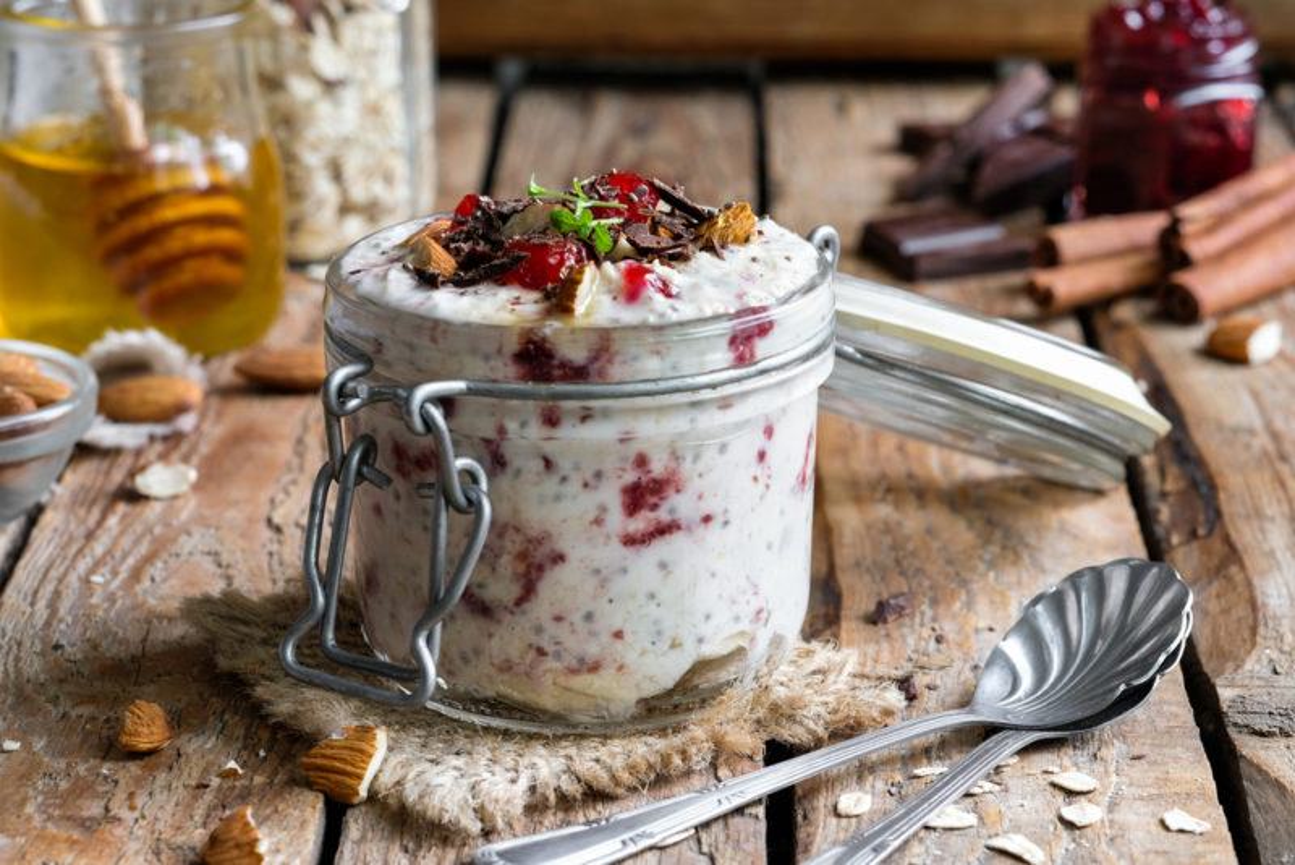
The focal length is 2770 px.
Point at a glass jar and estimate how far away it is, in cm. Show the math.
Location: (636, 486)
Opposite edges: (306, 564), (1122, 370)
Apparent size = sqrt((1122 - 306)^2 + (564 - 370)^2) = 839 px
Physical size ≈ 14.8 cm
Depth = focal length * physical size / apparent size = 2770 * 14.8 / 839 = 48.9 cm
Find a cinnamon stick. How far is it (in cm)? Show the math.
Location: (1093, 281)
Opposite edges: (1030, 294), (1161, 264)
Apparent size = sqrt((1161 - 1030)^2 + (294 - 264)^2) = 134 px
Physical size ≈ 3.6 cm
Depth = focal length * physical size / apparent size = 2770 * 3.6 / 134 = 74.4 cm
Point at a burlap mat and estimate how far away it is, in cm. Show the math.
Location: (534, 762)
Opposite edges: (219, 664), (884, 723)
Apparent size = sqrt((884 - 219)^2 + (723 - 664)^2) = 668 px
Physical size ≈ 12.1 cm
Depth = focal length * physical size / apparent size = 2770 * 12.1 / 668 = 50.2 cm
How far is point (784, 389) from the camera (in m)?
0.494
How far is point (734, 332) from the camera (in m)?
0.479
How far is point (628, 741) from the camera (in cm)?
50.0
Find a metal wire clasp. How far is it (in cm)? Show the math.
Location: (360, 472)
Opposite edges: (369, 698), (402, 387)
Apparent size = sqrt((402 - 369)^2 + (698 - 387)^2) = 313 px
Physical size ≈ 5.4 cm
Depth = focal length * physical size / apparent size = 2770 * 5.4 / 313 = 47.8 cm
